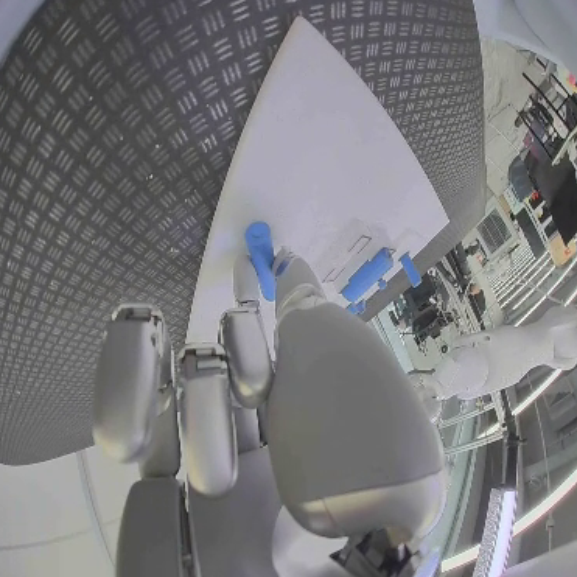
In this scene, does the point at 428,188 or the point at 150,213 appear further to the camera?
the point at 428,188

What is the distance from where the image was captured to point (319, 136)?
97 millimetres

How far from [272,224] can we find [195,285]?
0.064 metres

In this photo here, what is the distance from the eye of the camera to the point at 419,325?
5.408 ft

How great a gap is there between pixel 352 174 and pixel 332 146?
2.9cm

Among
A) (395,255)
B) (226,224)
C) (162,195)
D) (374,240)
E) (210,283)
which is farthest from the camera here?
(395,255)

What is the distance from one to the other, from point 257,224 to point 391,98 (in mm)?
99

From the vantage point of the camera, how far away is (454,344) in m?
0.356

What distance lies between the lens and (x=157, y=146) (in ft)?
0.223

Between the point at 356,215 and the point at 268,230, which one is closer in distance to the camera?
the point at 268,230

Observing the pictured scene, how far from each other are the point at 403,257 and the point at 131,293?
1.081 feet

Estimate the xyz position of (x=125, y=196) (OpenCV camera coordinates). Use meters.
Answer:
(-0.071, -0.034, 0.073)

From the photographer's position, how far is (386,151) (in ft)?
0.404

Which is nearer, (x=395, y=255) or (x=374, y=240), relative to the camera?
(x=374, y=240)

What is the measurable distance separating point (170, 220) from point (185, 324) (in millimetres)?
96

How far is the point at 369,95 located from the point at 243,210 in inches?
3.27

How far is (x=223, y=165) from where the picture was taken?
0.090m

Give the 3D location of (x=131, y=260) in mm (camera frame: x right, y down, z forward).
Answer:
(-85, -14, 96)

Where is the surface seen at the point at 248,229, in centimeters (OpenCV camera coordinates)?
(-2.4, -2.8, 12.0)

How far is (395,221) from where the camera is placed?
206mm

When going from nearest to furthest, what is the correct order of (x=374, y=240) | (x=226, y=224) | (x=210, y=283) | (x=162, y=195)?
(x=162, y=195), (x=226, y=224), (x=210, y=283), (x=374, y=240)

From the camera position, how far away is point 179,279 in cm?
12.8

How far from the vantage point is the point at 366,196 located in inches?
5.93
